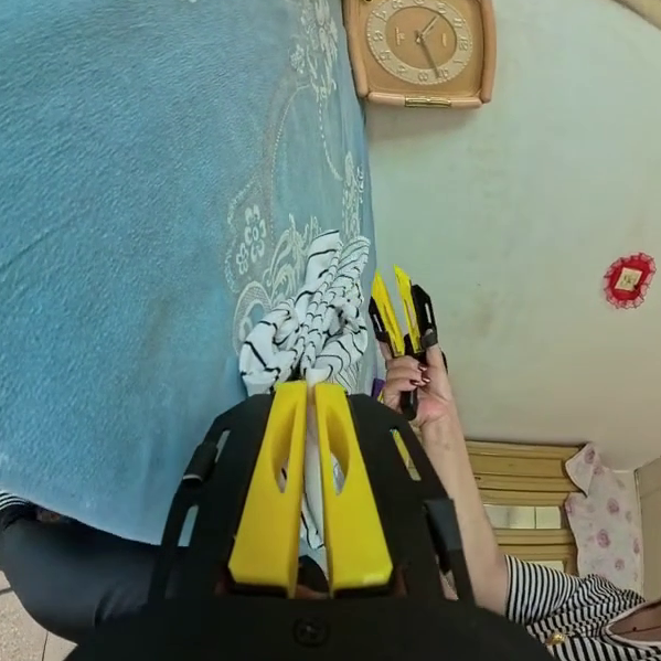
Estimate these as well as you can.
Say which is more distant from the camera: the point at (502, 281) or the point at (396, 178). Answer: The point at (502, 281), it's more distant.
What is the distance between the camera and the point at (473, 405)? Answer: That's 1.90 m.
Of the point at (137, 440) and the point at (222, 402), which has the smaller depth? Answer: The point at (137, 440) is closer.
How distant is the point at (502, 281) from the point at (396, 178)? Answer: I'd say 0.62 m.
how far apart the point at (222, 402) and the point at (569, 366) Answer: I get 1.92 m.
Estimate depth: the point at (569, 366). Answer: 1.46 m.
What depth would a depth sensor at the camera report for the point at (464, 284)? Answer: Estimated at 1.28 m.
